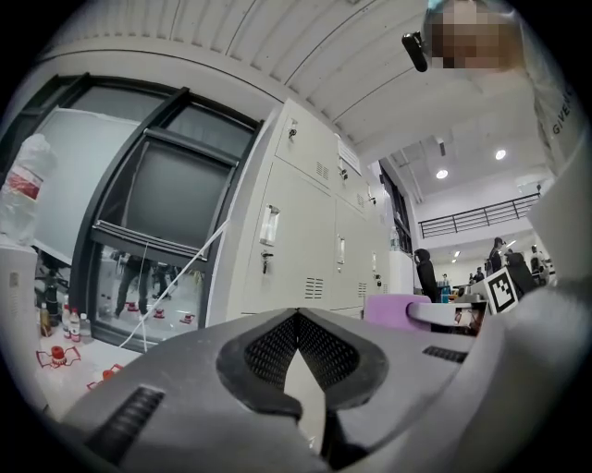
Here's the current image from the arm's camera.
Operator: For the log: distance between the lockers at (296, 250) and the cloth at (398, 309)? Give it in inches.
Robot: About 11.1 in apart.
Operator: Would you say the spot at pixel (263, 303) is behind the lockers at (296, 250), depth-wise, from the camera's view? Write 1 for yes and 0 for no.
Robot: 0
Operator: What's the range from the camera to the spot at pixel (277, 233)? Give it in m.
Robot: Depth: 0.369 m.
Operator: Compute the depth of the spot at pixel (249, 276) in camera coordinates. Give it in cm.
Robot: Estimated at 30.3 cm.
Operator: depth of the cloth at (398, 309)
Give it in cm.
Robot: The depth is 18.1 cm.
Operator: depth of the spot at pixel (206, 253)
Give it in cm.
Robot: Depth: 83.1 cm.
